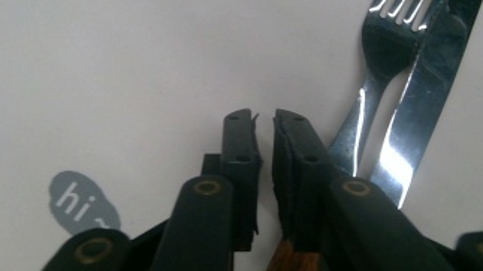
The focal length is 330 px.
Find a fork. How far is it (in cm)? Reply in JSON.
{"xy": [392, 35], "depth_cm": 12.2}
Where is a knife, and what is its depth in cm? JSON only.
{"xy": [432, 75], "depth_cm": 11.6}
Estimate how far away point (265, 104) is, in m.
0.12
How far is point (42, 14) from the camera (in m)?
0.13
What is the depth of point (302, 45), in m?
0.12
